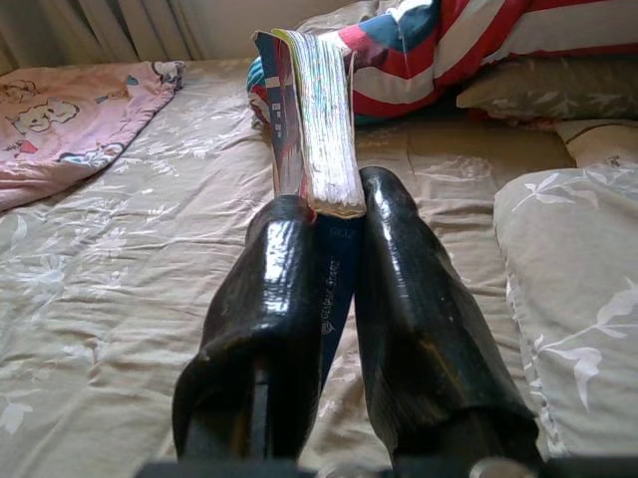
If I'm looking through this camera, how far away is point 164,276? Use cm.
about 62.6 cm

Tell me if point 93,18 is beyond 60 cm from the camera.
yes

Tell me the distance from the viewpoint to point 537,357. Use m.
about 0.402 m

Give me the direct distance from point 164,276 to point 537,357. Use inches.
about 20.4 in

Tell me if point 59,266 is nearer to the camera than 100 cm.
yes

